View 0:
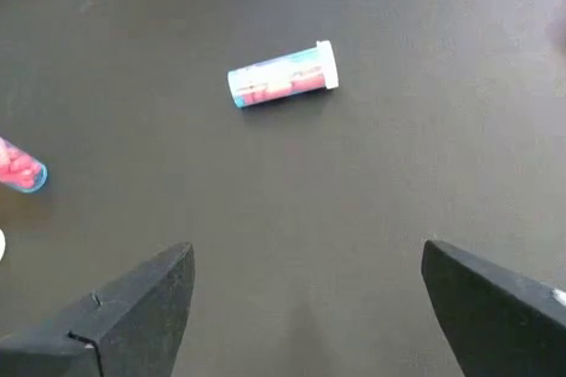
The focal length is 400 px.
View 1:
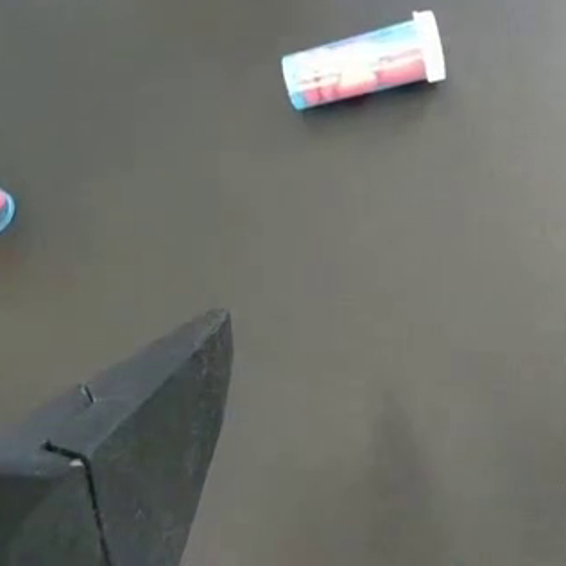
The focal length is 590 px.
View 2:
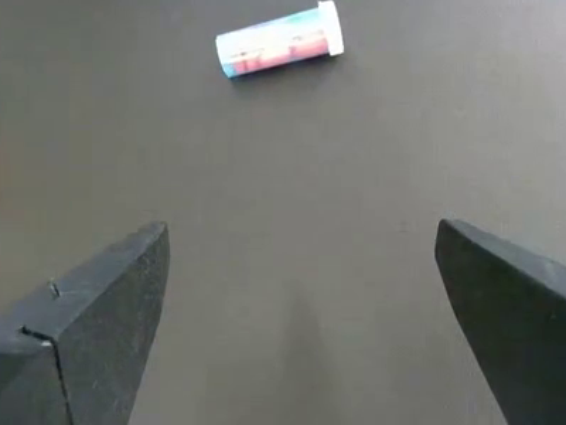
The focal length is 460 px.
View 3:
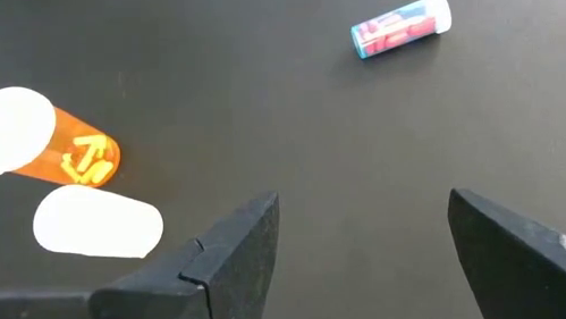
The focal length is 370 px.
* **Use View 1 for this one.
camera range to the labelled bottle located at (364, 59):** 9.1 inches
